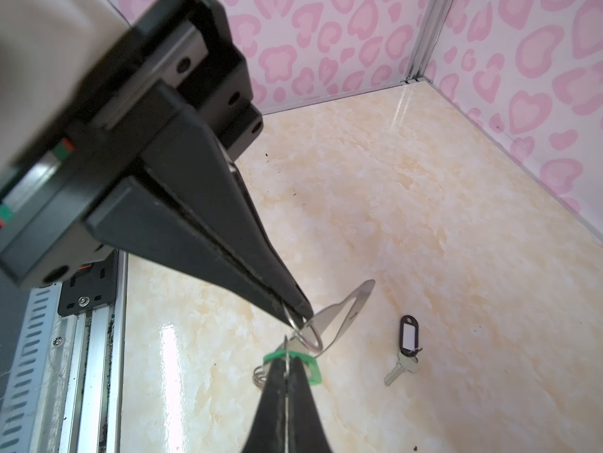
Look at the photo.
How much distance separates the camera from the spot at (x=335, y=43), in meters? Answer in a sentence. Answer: The spot at (x=335, y=43) lies at roughly 0.601 m from the camera.
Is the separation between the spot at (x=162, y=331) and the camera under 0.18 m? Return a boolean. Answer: False
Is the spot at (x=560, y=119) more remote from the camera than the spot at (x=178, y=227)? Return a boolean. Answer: True
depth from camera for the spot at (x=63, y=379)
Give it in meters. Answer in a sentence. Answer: The image puts the spot at (x=63, y=379) at a depth of 0.285 m.
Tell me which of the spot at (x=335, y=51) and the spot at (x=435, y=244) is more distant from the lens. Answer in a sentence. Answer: Looking at the spot at (x=335, y=51) and the spot at (x=435, y=244), the one further back is the spot at (x=335, y=51).
